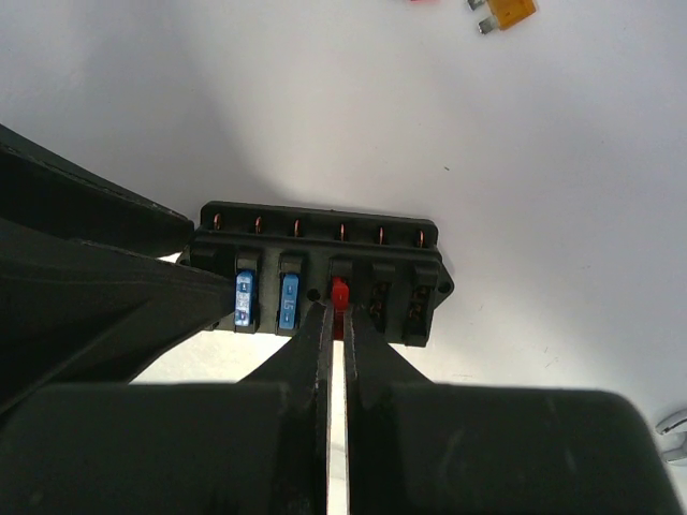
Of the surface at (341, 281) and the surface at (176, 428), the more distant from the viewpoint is the surface at (341, 281).
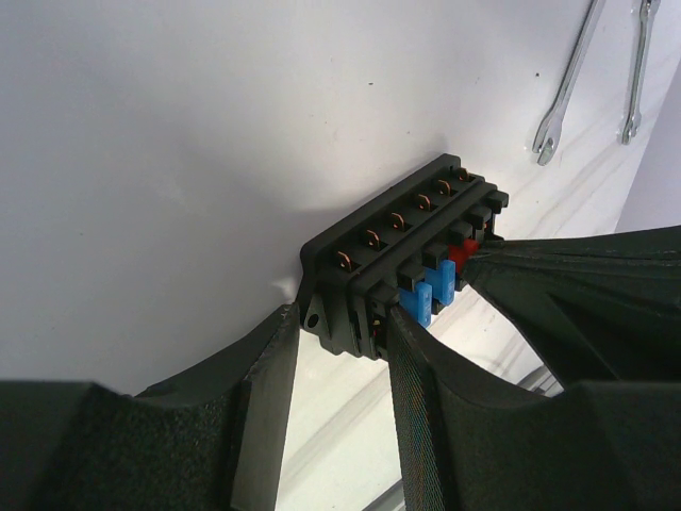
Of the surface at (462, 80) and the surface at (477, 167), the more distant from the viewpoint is the surface at (477, 167).
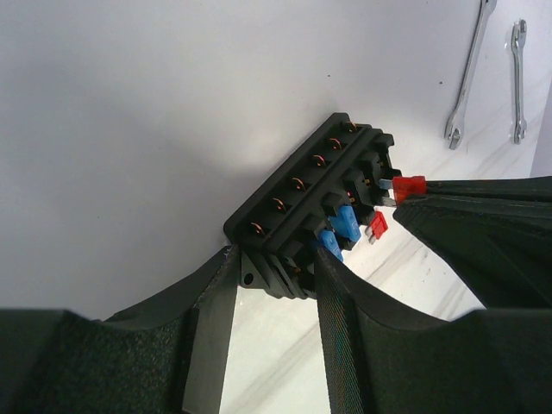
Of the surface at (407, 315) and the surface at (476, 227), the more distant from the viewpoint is the surface at (476, 227).
